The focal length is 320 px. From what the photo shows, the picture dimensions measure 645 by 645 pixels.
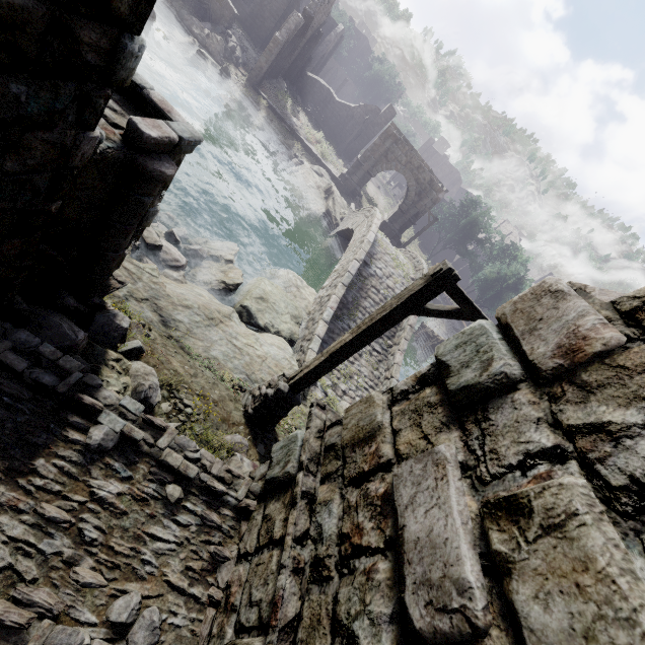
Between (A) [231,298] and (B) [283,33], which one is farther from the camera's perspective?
(B) [283,33]

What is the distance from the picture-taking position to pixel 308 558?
2697 millimetres

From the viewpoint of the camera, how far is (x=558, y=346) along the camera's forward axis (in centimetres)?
221

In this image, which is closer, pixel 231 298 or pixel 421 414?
pixel 421 414

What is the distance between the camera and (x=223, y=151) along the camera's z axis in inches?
788

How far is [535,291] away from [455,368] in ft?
2.94

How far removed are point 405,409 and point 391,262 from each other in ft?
46.5

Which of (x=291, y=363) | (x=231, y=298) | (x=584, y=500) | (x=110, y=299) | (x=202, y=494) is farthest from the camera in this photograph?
(x=231, y=298)

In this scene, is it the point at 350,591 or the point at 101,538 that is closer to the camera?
the point at 350,591

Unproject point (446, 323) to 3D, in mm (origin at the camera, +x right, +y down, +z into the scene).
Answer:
(12864, 54, 33556)

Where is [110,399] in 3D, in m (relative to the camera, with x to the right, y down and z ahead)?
(-2.26, 0.81, 3.45)

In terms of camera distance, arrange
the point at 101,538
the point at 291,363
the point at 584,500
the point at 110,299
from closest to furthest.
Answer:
the point at 584,500
the point at 101,538
the point at 110,299
the point at 291,363

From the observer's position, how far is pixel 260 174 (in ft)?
71.7

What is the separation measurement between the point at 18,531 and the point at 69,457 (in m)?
0.60

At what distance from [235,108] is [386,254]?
15373 mm

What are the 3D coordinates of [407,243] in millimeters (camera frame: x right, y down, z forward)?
(7573, -7015, 28988)

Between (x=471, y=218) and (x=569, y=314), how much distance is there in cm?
3671

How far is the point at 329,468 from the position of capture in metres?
3.29

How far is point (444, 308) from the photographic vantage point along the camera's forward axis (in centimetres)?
500

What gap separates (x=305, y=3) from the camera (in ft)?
125

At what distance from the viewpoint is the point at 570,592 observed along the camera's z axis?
1.40 metres

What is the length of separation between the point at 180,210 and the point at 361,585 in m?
13.2

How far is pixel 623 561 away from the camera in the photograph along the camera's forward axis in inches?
53.7
